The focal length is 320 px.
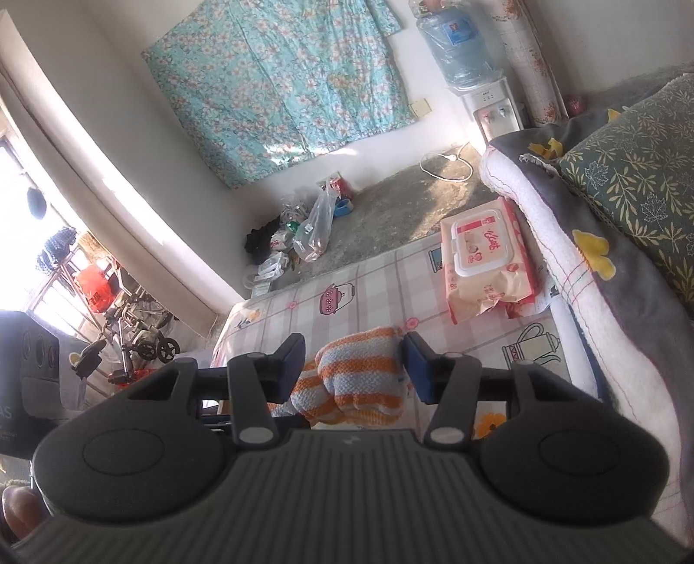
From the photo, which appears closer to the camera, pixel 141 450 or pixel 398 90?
pixel 141 450

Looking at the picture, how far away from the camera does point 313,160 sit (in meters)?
2.00

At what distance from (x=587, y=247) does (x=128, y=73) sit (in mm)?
2510

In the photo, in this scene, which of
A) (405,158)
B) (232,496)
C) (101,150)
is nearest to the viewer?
(232,496)

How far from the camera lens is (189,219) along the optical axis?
5.891 ft

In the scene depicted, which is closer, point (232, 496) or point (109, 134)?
point (232, 496)

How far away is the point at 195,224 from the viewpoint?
6.022 feet

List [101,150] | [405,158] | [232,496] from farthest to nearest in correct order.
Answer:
[405,158] → [101,150] → [232,496]

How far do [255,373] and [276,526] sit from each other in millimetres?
54

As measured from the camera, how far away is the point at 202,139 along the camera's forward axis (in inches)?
75.42

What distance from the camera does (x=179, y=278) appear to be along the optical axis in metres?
1.95

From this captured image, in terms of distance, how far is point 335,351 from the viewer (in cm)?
12.8

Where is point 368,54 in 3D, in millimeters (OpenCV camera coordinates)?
(87, -1175, 1478)

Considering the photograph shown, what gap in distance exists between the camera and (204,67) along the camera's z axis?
157.8cm

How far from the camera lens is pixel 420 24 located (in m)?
1.05

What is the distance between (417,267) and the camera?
48.6 centimetres

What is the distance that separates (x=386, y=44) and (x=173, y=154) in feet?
4.84

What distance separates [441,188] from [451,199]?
13.5 centimetres

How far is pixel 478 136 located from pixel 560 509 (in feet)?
5.57

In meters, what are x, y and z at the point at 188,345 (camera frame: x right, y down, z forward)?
(-1.214, 0.562, 2.126)

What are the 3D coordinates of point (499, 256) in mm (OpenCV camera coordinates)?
(171, -15, 346)

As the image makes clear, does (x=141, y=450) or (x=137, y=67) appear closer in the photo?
(x=141, y=450)

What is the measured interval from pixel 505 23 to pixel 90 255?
3.72 m
